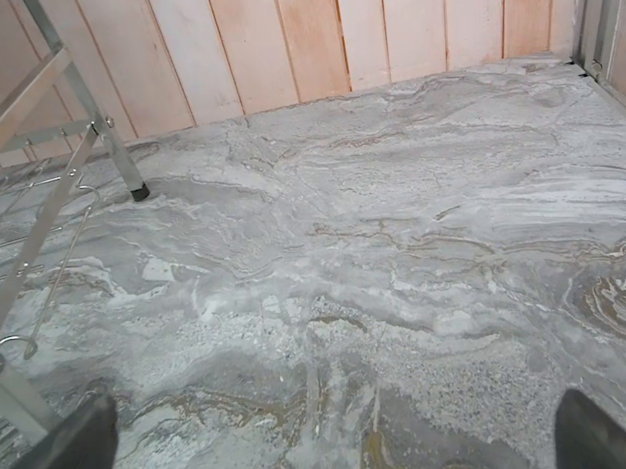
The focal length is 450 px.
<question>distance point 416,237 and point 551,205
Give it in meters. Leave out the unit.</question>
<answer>0.104</answer>
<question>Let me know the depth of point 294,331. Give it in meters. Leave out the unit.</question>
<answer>0.311</answer>
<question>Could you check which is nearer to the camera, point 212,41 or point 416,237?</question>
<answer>point 416,237</answer>
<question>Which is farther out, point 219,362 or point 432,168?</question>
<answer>point 432,168</answer>
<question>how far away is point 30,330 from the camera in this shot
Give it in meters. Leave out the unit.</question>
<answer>0.367</answer>
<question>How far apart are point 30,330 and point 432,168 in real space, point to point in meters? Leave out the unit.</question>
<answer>0.341</answer>
